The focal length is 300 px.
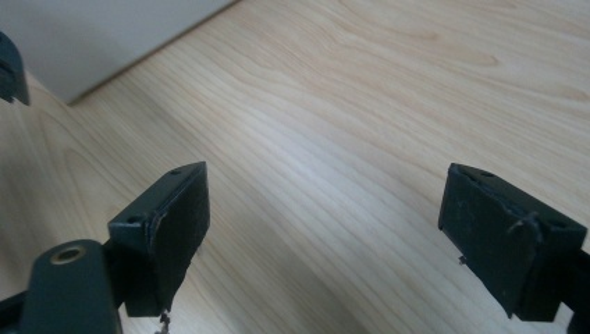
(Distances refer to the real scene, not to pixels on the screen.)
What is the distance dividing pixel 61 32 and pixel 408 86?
212 millimetres

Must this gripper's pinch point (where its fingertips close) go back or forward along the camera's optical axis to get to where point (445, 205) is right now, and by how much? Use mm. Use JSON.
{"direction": "back", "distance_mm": 19}

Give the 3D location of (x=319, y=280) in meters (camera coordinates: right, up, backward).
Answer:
(0.011, -0.049, -0.130)

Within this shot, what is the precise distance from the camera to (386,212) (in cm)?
14.4

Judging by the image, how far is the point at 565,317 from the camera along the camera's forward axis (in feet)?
0.32

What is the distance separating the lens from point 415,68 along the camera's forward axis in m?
0.19

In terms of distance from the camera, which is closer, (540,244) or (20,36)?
(540,244)

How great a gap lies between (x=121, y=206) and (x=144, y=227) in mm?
114

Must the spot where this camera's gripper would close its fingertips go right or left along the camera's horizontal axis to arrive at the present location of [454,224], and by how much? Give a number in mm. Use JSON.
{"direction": "right", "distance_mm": 39}

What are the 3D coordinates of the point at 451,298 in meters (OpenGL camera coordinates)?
(0.063, -0.053, -0.121)

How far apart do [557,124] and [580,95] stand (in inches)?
1.11

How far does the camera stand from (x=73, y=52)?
0.622 ft

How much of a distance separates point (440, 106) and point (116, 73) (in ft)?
0.72

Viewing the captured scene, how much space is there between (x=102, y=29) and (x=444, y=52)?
0.734 ft

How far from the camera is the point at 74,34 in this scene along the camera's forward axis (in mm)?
185

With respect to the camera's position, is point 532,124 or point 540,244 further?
point 532,124

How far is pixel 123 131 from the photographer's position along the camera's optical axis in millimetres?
189

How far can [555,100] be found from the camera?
0.17 meters

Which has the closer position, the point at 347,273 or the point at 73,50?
the point at 347,273

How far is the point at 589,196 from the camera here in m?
0.14

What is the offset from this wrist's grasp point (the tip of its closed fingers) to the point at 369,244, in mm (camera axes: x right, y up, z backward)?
(25, -28, -24)

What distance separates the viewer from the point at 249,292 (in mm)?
130

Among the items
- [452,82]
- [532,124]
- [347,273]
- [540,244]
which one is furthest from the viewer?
[452,82]

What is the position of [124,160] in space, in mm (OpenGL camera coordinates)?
(-99, 3, -176)

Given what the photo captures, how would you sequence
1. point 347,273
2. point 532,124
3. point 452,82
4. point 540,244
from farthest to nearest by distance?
1. point 452,82
2. point 532,124
3. point 347,273
4. point 540,244

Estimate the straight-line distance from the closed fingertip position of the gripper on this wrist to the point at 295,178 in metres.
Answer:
0.05

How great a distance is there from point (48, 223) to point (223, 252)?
99mm
